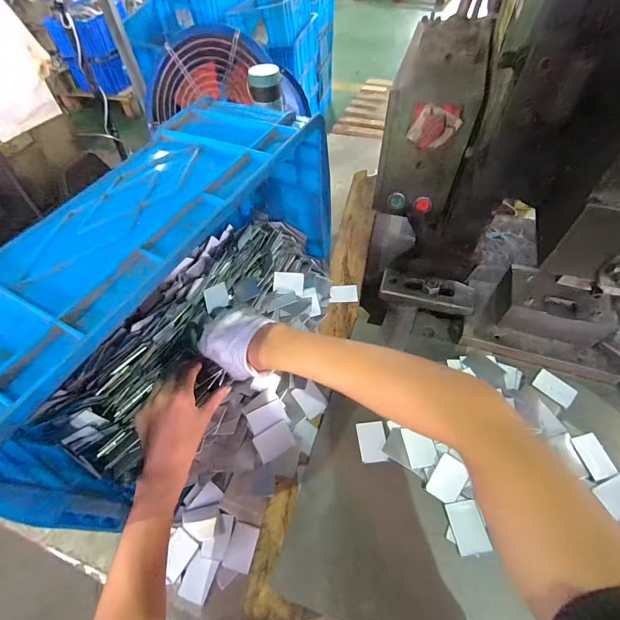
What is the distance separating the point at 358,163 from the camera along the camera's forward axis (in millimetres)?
1000

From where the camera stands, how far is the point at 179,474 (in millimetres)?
348

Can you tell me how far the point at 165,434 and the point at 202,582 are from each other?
7.52 inches

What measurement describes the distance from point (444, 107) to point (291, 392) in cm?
43.7

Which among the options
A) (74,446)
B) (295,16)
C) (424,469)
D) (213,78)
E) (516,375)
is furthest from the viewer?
(295,16)

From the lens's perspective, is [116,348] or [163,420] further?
[116,348]

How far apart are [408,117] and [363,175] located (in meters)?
0.28

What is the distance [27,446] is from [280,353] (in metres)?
0.24

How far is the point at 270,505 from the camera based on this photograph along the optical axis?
39.8 cm

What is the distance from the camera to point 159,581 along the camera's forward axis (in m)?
0.31

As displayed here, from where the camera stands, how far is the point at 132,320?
16.84 inches

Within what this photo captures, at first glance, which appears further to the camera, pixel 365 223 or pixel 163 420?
pixel 365 223

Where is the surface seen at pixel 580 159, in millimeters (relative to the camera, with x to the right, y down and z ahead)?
(228, -127, 286)

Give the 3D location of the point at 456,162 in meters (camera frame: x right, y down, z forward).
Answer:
(0.224, -0.224, 0.515)

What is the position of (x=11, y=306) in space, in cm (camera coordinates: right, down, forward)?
(-22.4, -0.2, 25.4)

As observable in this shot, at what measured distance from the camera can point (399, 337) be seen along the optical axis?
20.42 inches

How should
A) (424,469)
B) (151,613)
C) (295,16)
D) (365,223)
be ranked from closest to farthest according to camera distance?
1. (151,613)
2. (424,469)
3. (365,223)
4. (295,16)

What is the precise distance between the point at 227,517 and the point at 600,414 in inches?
19.54

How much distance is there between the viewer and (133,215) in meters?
0.30

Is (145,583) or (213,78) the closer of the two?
(145,583)

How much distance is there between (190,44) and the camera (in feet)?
3.26

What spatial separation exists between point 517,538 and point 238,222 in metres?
0.54

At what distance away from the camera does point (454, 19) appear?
486mm
